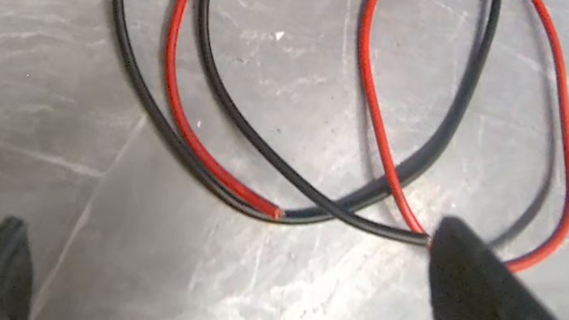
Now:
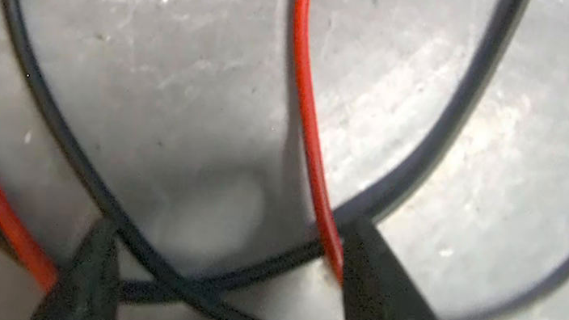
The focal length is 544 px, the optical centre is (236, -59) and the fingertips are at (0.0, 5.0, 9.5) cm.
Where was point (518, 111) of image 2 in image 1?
[484, 116]
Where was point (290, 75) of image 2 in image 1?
[359, 89]
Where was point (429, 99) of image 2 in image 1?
[434, 107]
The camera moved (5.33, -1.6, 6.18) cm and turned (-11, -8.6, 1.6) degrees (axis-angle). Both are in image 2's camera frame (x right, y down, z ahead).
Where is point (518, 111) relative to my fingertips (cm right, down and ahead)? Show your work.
In image 1: (484, 116)
Lens distortion: small
Corrected for the turn = (484, 116) rotated by (11, 8.6, -1.6) degrees = (581, 7)
Shift in y = 7 - 111 = -104 px
Pixels from centre = 7 - (-59) = 66 px
Depth = (focal length * move down - pixels from centre * move ahead) / shift = (544 * (-1.6) - 66 * 6.18) / (-104) = (-870.4 - 407.88) / (-104) = -1278.28 / (-104) = 12.3 cm
Right of the camera ≈ 6.4 cm
Down from the camera ≈ 3.6 cm
From the fingertips = (right, down, depth) - fingertips = (6.4, 3.6, 12.3) - (0.0, 5.0, 9.5) = (6.4, -1.4, 2.8) cm
Between the fingers? no
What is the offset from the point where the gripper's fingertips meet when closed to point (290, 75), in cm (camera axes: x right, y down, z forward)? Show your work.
In image 1: (359, 89)
Lens distortion: small
Corrected for the turn = (359, 89) rotated by (11, 8.6, -1.6) degrees = (446, -19)
Shift in x = 446 - 290 = 156 px
Pixels from centre = 446 - 236 = 210 px
Depth = (focal length * move right - pixels from centre * move ahead) / shift = (544 * 5.33 - 210 * 6.18) / 156 = (2899.52 - 1297.8) / 156 = 1601.72 / 156 = 10.3 cm
Right of the camera = (x - centre x) * depth / focal length = (290 - 236) * 10.3 / 544 = 1.0 cm
Down from the camera = (y - centre y) * depth / focal length = (75 - (-59)) * 10.3 / 544 = 2.5 cm
From the fingertips = (right, down, depth) - fingertips = (1.0, 2.5, 10.3) - (0.0, 5.0, 9.5) = (1.0, -2.5, 0.8) cm
Between the fingers? no
